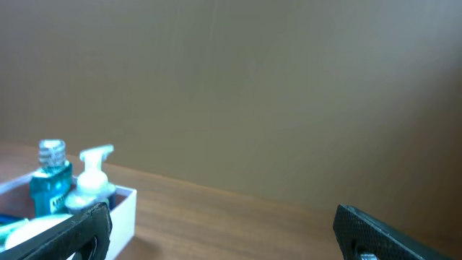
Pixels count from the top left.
I need the distance between the fingertips and the bottle at (50, 183).
350 millimeters
